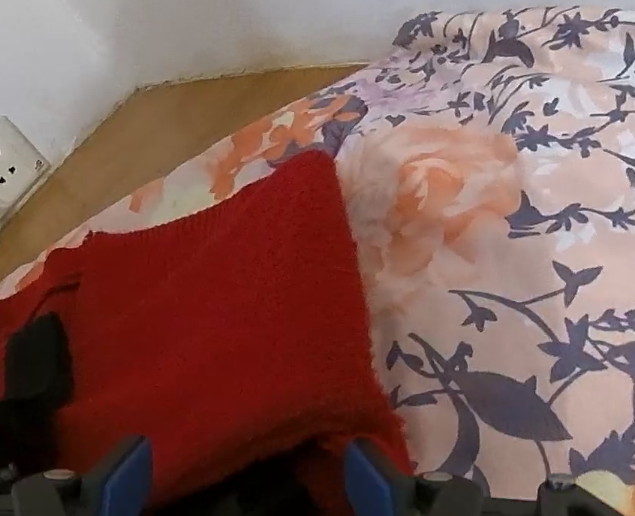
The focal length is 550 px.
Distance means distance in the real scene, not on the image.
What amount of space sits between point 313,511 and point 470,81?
0.789ft

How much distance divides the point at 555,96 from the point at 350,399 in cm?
18.4

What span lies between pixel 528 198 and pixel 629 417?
0.105 m

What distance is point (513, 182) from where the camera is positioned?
238 millimetres

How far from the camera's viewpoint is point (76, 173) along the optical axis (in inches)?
22.13

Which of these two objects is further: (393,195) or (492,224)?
(393,195)

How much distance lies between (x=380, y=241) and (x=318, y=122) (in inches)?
4.84

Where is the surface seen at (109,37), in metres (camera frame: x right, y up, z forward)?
(-0.233, 0.265, 0.594)

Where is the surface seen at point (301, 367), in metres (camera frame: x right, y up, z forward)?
(-0.005, -0.037, 0.189)

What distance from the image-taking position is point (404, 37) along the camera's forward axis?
355 millimetres

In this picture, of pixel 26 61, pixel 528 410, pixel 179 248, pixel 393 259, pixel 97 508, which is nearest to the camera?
pixel 97 508

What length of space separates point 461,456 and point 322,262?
9.2 cm

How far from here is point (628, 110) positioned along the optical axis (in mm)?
230

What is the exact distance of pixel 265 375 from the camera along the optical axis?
19.4cm

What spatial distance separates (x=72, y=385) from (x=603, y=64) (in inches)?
12.55

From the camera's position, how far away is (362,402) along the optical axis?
0.175 meters

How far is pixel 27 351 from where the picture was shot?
0.278 m

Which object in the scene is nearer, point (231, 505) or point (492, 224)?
point (231, 505)

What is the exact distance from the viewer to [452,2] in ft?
1.072

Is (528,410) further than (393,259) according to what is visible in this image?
No

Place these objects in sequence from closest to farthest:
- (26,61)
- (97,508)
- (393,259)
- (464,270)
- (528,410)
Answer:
1. (97,508)
2. (528,410)
3. (464,270)
4. (393,259)
5. (26,61)

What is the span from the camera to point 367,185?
11.35 inches

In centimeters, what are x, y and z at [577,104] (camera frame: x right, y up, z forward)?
(12.7, 7.6, 24.6)
